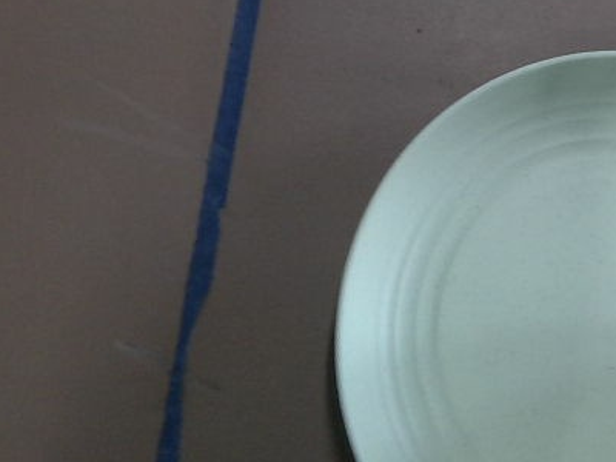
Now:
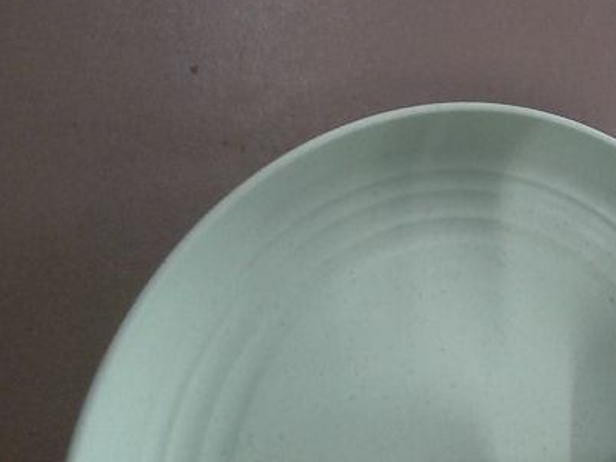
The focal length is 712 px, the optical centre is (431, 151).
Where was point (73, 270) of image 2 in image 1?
[344, 164]
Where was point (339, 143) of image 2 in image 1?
[516, 82]
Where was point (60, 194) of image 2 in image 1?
[336, 116]
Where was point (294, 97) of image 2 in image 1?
[489, 49]
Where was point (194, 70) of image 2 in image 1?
[419, 31]
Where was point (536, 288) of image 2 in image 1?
out of view
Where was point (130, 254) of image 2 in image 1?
[378, 156]
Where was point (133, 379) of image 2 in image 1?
[381, 230]
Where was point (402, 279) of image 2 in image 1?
[564, 183]
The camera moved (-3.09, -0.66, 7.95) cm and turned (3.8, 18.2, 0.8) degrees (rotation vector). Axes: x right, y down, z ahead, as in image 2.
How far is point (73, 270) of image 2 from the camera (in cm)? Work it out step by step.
Match in image 1: (344, 164)
Lens distortion: small
Without the rotation = (344, 164) rotated by (-3.8, -18.2, -0.8) degrees = (96, 218)
Shift in y = 218 - 270 = -52 px
Pixels from centre = 218 - 151 = 67 px
Depth = (focal length × move down - pixels from centre × move ahead) / shift = (712 × (-0.66) - 67 × 7.95) / (-52) = (-469.92 - 532.65) / (-52) = -1002.57 / (-52) = 19.3 cm
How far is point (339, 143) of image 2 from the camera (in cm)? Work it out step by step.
Match in image 1: (516, 82)
Lens distortion: small
Without the rotation = (516, 82) rotated by (-3.8, -18.2, -0.8) degrees = (287, 130)
Shift in x = 287 - 339 = -52 px
Pixels from centre = 287 - 431 = -144 px
Depth = (focal length × move right - pixels from centre × move ahead) / shift = (712 × (-3.09) - (-144) × 7.95) / (-52) = (-2200.08 - (-1144.8)) / (-52) = -1055.28 / (-52) = 20.3 cm
